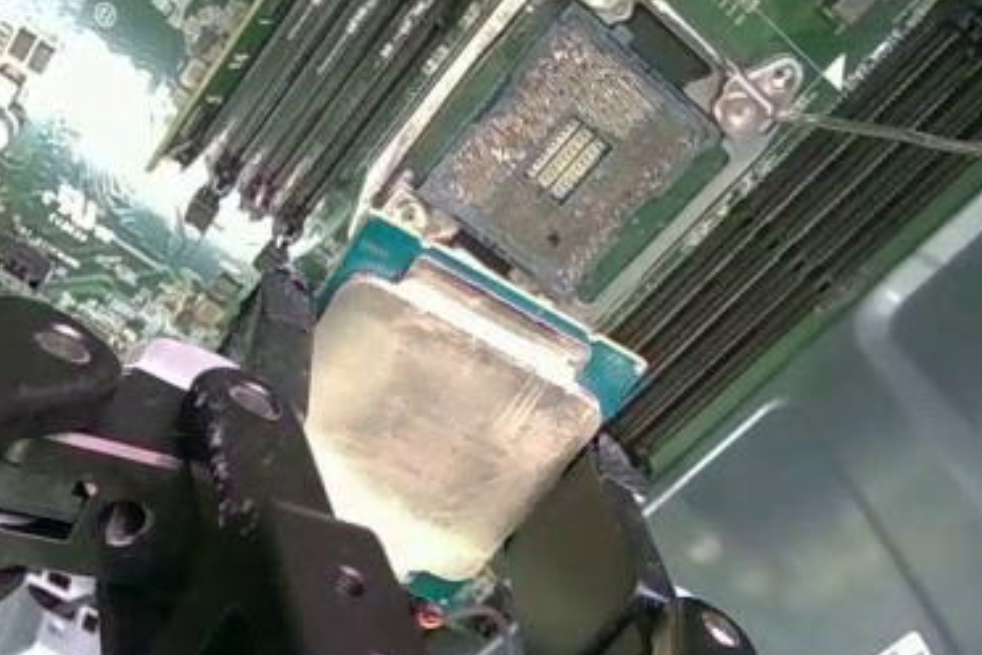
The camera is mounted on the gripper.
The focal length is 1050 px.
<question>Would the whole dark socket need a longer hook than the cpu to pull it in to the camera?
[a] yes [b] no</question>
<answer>a</answer>
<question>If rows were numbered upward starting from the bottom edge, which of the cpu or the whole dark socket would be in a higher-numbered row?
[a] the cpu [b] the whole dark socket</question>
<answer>b</answer>
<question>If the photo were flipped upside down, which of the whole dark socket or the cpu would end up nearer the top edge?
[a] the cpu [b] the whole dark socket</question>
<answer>a</answer>
